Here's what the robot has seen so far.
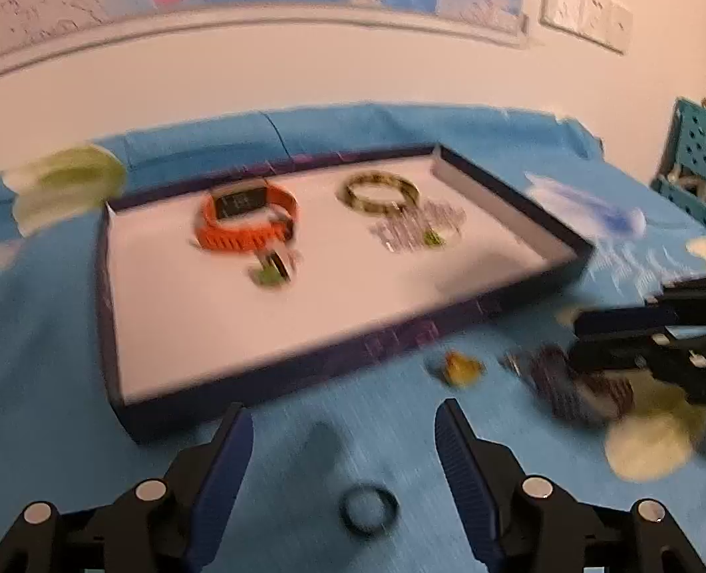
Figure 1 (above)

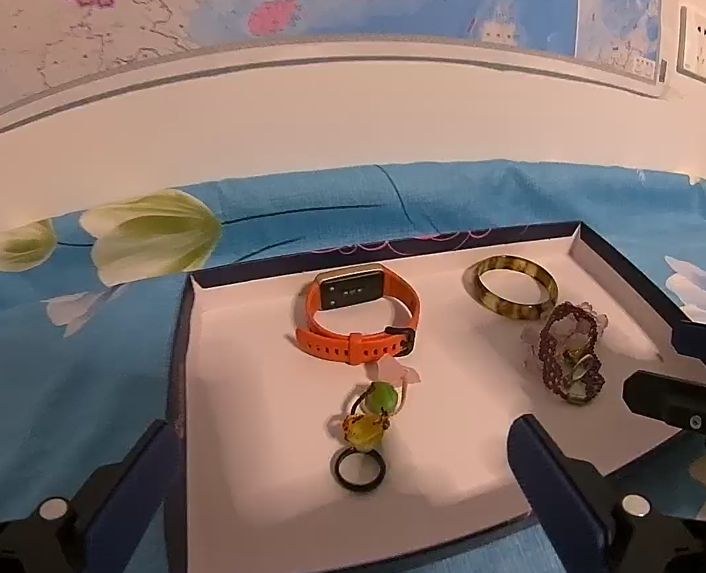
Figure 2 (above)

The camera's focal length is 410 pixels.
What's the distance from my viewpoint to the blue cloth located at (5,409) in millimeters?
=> roughly 175 millimeters
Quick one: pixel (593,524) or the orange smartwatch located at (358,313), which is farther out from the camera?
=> the orange smartwatch located at (358,313)
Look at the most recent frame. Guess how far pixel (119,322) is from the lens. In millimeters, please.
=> roughly 240 millimeters
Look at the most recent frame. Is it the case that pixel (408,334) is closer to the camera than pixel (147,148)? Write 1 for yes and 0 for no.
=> 1
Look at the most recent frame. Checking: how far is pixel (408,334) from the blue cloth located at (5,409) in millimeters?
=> roughly 250 millimeters
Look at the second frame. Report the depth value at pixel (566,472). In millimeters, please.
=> roughly 75 millimeters
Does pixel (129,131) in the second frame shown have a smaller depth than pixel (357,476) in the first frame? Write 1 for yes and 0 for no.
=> 0
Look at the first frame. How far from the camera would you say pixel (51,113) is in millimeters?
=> roughly 273 millimeters
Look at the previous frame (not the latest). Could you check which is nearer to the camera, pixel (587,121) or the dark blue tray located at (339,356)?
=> the dark blue tray located at (339,356)
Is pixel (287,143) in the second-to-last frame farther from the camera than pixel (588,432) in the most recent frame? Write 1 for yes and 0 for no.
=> 1
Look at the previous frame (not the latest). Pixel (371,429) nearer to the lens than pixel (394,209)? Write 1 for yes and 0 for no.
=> 1
